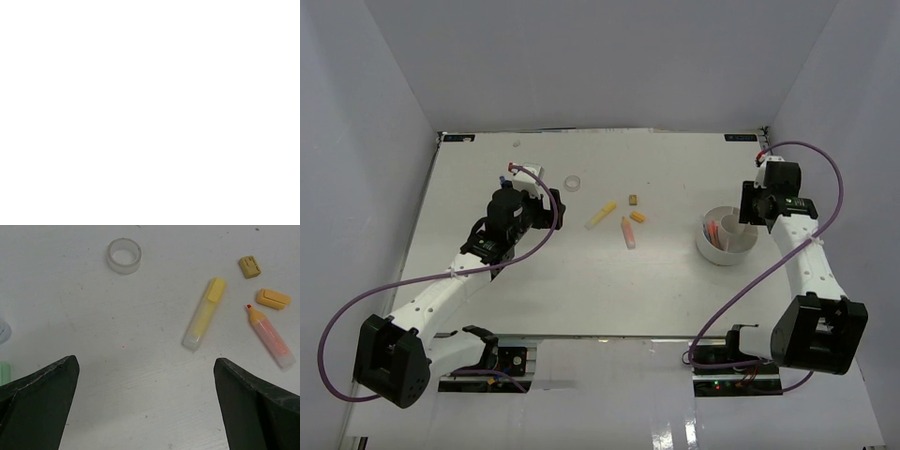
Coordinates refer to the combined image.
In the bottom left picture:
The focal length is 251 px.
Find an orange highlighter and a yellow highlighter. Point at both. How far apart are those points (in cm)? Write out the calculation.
Orange highlighter: at (271, 339), depth ≈ 35.2 cm
Yellow highlighter: at (203, 313), depth ≈ 35.0 cm
Offset across the image ≈ 10.4 cm
Depth offset = 35.2 - 35.0 = 0.2 cm
Distance = √(offset across the image² + depth offset²) = √(10.4² + 0.2²) = 10.4 cm
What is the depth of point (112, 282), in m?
0.36
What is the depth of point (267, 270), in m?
0.40
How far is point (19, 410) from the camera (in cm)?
8.8
